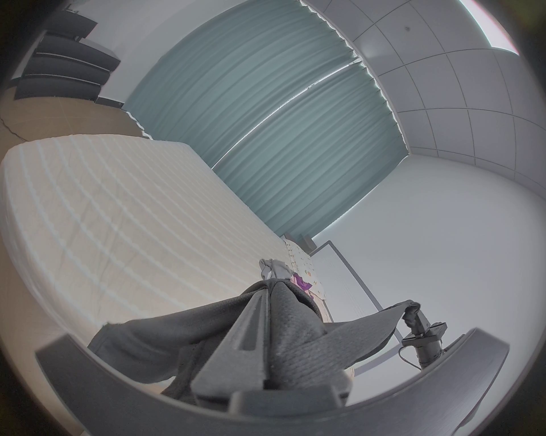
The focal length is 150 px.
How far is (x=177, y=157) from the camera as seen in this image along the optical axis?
880 mm

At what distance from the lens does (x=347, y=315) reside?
107.2 cm

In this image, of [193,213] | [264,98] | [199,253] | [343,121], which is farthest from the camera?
[343,121]

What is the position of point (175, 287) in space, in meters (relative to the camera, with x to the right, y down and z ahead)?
(-0.280, 0.203, 0.355)

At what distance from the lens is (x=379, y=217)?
1.593 metres

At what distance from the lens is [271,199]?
1915mm

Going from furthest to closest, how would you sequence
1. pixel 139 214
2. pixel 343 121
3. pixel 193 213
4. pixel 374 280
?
pixel 343 121
pixel 374 280
pixel 193 213
pixel 139 214

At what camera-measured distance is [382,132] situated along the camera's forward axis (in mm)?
1661

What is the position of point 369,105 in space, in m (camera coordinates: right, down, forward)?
(1.340, -1.555, 1.489)

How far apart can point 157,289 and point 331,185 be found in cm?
206.6

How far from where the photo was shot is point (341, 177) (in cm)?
188.8

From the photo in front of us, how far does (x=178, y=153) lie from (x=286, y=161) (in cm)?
120.6

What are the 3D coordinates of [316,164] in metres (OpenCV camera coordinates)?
(0.559, -0.689, 1.785)

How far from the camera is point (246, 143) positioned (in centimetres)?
159.8

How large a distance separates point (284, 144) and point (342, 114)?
882 millimetres

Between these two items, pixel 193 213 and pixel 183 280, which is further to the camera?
pixel 193 213

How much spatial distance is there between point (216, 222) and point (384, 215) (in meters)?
1.855

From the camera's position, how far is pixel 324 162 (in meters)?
1.785

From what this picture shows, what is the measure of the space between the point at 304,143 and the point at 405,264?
169.1 cm

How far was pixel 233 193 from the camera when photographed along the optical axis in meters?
1.443

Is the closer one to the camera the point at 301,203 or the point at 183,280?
the point at 183,280

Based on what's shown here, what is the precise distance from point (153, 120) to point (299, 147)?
74.46 inches

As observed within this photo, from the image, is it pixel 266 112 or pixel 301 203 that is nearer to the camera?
pixel 266 112
